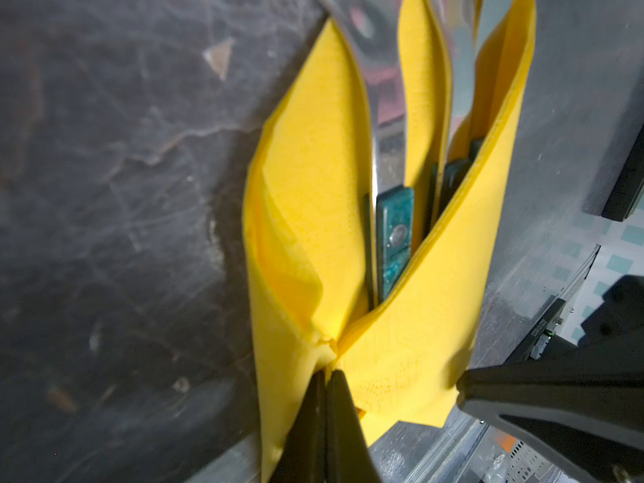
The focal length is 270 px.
nearest pick (the spot at 582,405, the spot at 409,417): spot at 582,405
the napkin at 413,335 range from camera (metres): 0.100
the spot at 129,250 depth (from camera) (metres): 0.050
